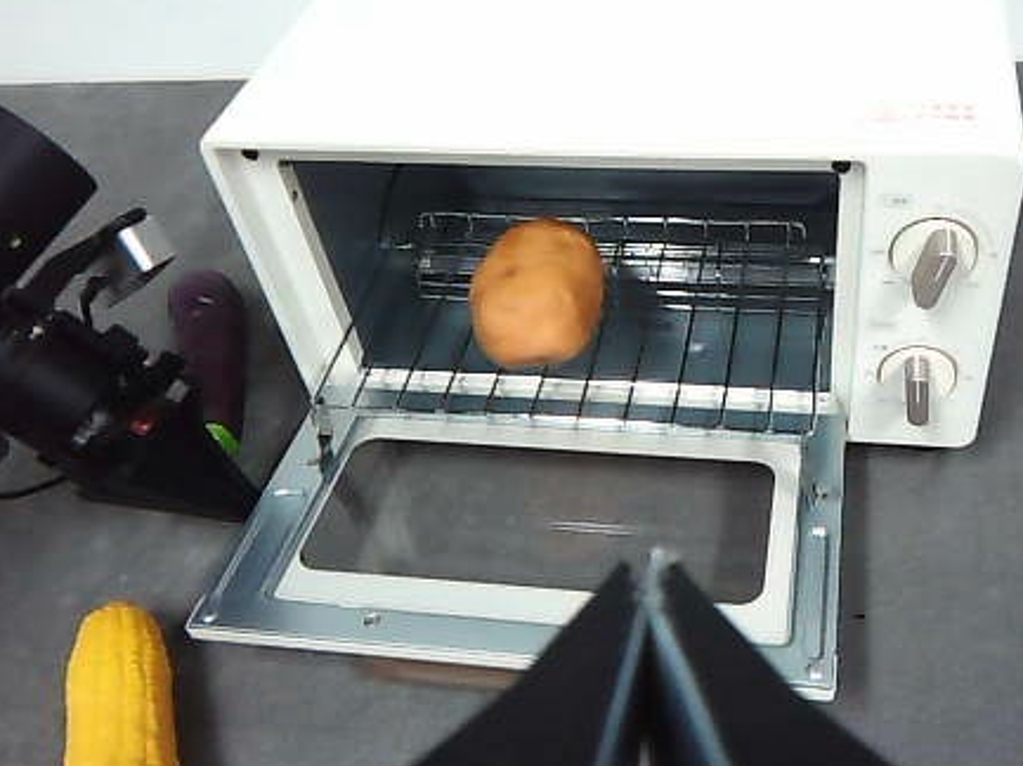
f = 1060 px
| the orange-brown potato at pixel (539, 282) width across (inches) | 2.5 |
